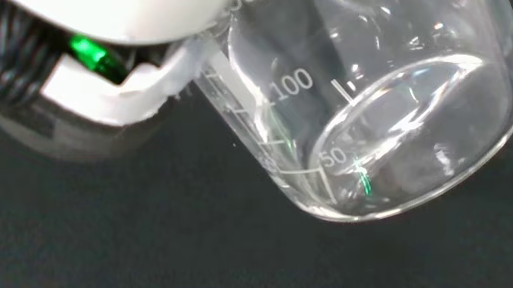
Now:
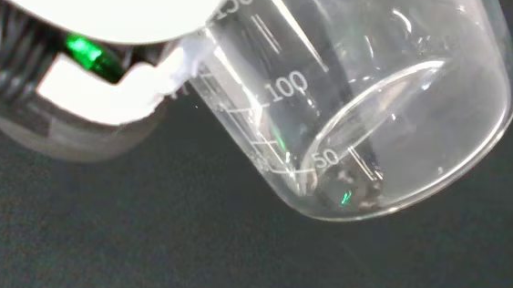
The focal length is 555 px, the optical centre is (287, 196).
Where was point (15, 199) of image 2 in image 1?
[55, 261]
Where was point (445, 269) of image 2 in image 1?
out of view
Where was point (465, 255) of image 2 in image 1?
out of view
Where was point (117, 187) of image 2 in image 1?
[156, 239]
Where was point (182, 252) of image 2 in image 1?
out of view
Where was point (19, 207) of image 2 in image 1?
[60, 270]
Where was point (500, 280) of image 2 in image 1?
out of view
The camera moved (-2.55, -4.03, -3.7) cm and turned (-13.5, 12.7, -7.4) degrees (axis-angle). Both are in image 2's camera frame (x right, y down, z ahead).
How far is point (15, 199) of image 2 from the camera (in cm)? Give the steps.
In image 1: (55, 261)
Lens distortion: small
With the camera's turn undone = (55, 261) rotated by (13.5, -12.7, 7.4) degrees = (-108, 86)
Parallax in x = -108 - 15 = -123 px
Pixels from centre = -108 - 287 = -395 px
Depth = (focal length × move right - pixels from centre × move ahead) / parallax = (555 × (-2.55) - (-395) × (-3.7)) / (-123) = (-1415.25 - 1461.5) / (-123) = -2876.75 / (-123) = 23.4 cm
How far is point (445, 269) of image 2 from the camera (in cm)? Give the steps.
In image 1: out of view, so can't triangulate
Depth ≈ 28.8 cm
